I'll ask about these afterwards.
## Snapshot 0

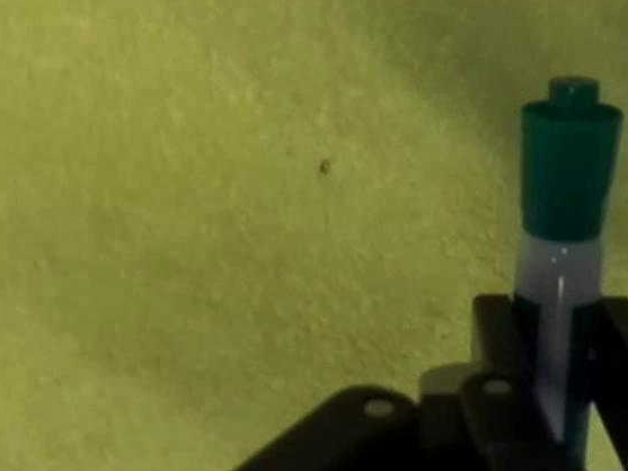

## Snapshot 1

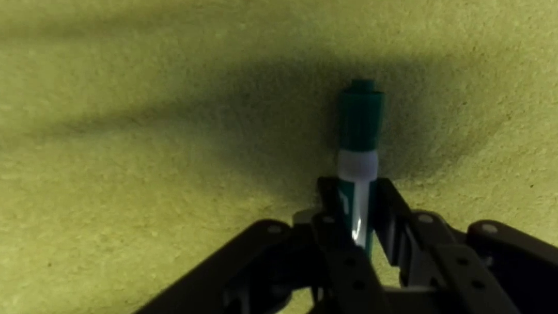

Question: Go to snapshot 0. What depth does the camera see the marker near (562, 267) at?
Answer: about 6.1 in

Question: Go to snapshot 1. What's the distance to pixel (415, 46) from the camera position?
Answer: about 6.2 in

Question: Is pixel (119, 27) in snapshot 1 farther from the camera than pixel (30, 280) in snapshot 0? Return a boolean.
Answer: false

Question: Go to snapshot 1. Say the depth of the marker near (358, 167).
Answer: about 6.1 in

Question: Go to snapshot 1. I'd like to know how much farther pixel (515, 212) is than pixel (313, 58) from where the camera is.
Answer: about 1.7 in

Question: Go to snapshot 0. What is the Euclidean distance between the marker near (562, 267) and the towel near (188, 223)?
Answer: about 5.0 in

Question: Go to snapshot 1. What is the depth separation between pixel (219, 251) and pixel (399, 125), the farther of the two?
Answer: about 2.3 in

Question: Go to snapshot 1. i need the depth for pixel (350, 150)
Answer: about 6.1 in

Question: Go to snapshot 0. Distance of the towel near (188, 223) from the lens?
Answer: about 9.8 in

